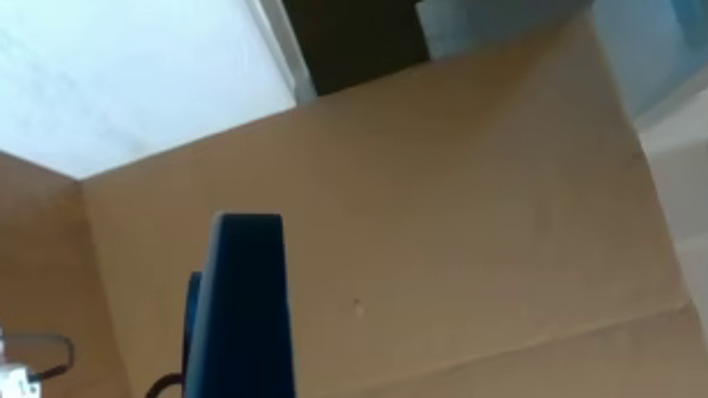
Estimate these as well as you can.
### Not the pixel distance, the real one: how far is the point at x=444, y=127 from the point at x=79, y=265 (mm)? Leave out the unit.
544

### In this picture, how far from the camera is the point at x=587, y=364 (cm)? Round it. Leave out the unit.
101

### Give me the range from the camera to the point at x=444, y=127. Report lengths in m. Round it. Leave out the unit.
1.06

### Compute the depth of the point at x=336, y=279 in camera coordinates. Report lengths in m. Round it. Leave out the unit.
1.05

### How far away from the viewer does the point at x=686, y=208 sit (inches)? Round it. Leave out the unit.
136

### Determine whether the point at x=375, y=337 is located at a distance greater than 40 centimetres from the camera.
Yes

